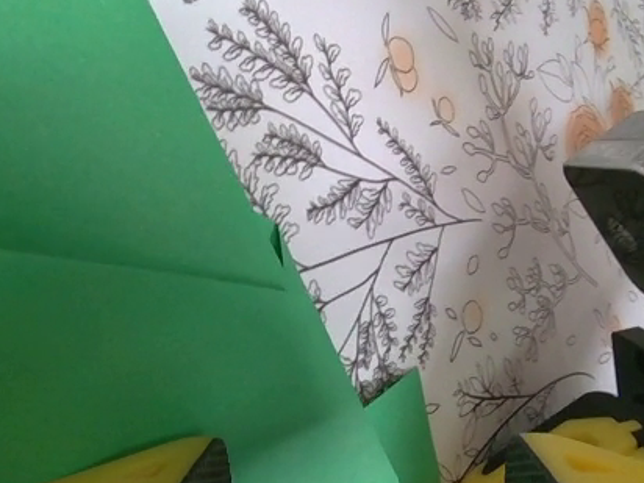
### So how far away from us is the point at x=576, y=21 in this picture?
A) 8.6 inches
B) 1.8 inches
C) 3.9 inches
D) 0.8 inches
A

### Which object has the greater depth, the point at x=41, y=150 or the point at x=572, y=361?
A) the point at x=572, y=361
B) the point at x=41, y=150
A

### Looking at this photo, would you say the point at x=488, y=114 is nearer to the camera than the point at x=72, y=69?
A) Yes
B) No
B

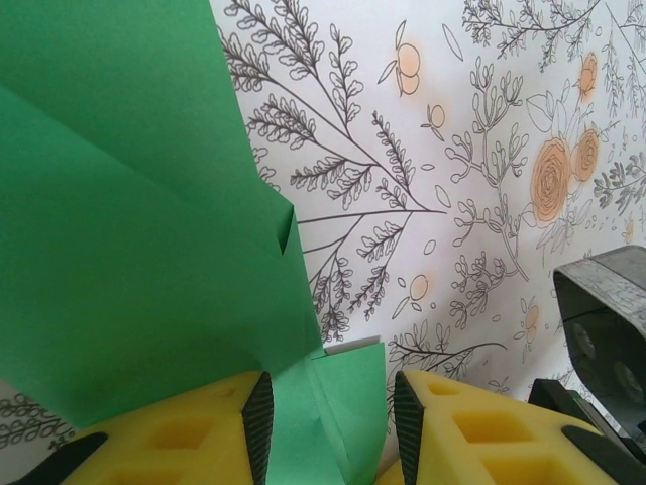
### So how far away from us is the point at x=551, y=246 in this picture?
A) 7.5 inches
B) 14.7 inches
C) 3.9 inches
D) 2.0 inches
A

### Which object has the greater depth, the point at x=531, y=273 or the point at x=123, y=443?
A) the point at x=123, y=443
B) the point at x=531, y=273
B

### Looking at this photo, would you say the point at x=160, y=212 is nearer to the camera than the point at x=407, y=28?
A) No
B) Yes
B

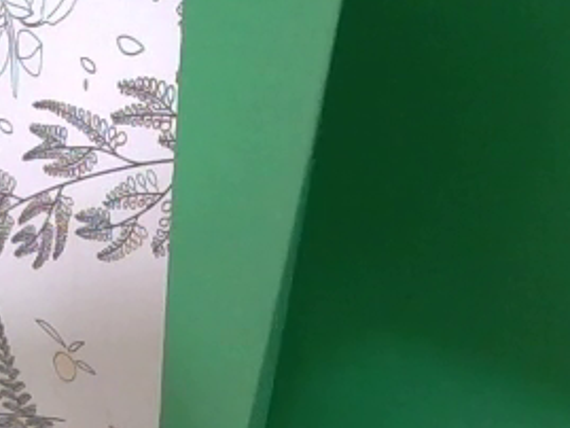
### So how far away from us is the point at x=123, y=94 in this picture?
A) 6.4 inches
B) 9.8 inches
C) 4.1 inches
A

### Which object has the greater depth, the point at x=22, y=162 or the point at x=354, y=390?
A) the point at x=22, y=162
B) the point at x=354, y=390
A

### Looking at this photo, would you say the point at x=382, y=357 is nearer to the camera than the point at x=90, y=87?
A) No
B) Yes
B

